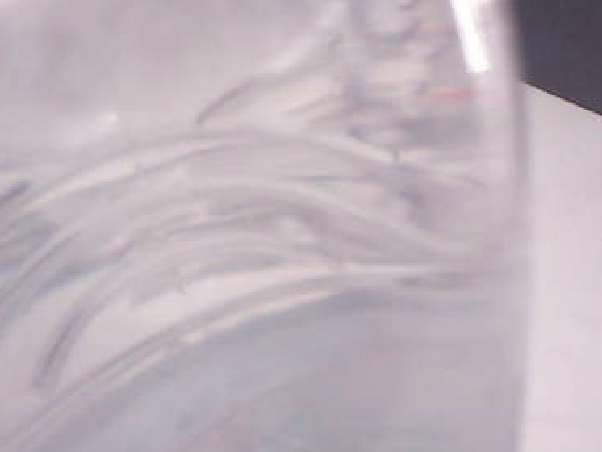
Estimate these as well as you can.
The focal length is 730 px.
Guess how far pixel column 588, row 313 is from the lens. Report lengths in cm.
29.2
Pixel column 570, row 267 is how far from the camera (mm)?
319
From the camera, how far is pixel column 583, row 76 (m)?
1.412
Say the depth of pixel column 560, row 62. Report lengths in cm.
137.7
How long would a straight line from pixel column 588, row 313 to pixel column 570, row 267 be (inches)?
1.3
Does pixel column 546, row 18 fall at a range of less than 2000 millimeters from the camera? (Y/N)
Y
